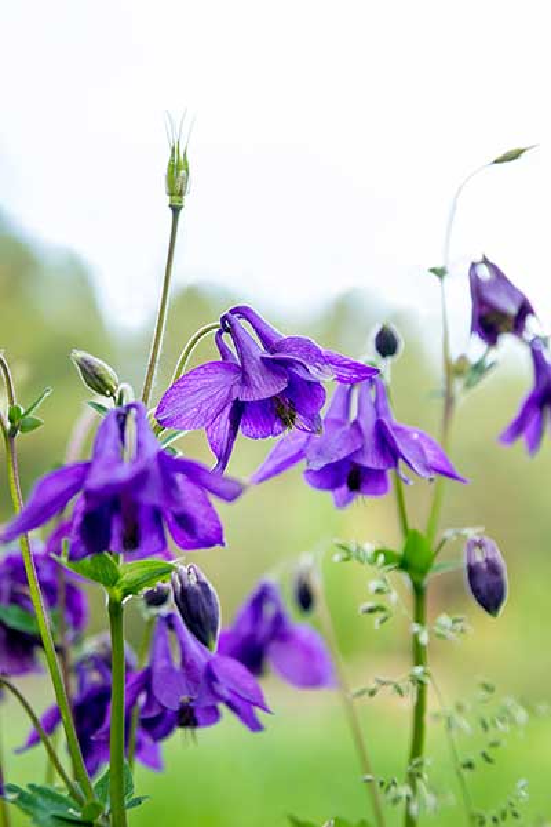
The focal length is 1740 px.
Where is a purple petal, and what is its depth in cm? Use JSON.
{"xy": [199, 396], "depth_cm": 37.0}
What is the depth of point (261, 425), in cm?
39.1
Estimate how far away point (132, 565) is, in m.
0.362
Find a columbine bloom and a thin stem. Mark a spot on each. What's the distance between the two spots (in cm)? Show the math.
Columbine bloom: at (255, 386), depth ~ 37.9 cm
Thin stem: at (161, 312), depth ~ 37.6 cm
Gap across the image ~ 2.6 cm
Depth gap = 37.9 - 37.6 = 0.3 cm
Distance = sqrt(gap across the image**2 + depth gap**2) = sqrt(2.6**2 + 0.3**2) = 2.6 cm
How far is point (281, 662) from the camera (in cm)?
52.7
